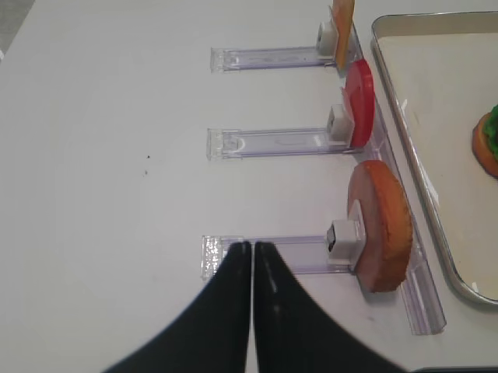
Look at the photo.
How far should the hand move laterally to line up with the orange speckled bun at pixel 381,225? In m, please. Count right as positive.
0.087
Need depth of the orange speckled bun at pixel 381,225 from the camera. In m, please.
0.253
